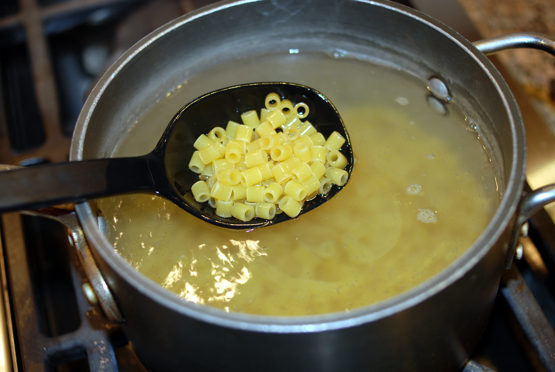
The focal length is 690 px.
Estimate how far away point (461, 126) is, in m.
0.409
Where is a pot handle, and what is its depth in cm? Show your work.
Position in the image: (85, 260)
Edges: (55, 205), (119, 324)
Size in pixels = sqrt((119 - 55)^2 + (324 - 205)^2) = 135 px
Actual size ≈ 6.5 cm
Distance from the camera = focal length * actual size / size in pixels = 690 * 6.5 / 135 = 33.2 cm
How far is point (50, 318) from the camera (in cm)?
41.9
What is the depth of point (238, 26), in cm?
43.2
